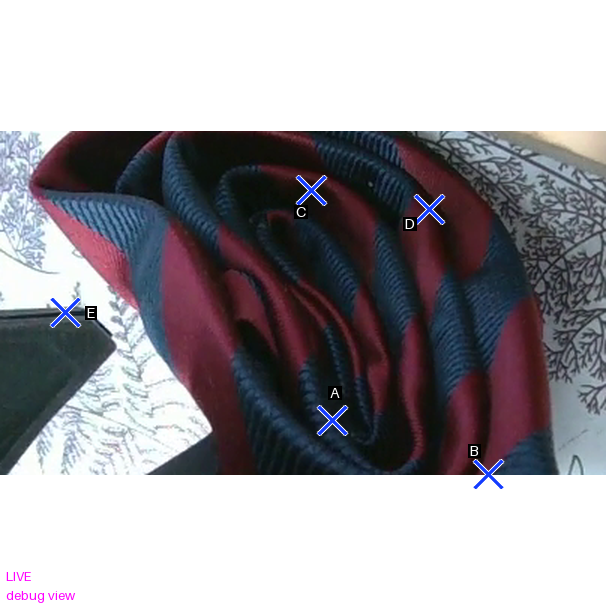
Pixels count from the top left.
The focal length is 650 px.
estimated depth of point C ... 121 millimetres
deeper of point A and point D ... Point D
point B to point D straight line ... 49 millimetres
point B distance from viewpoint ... 88 millimetres
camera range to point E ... 177 millimetres
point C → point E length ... 88 millimetres
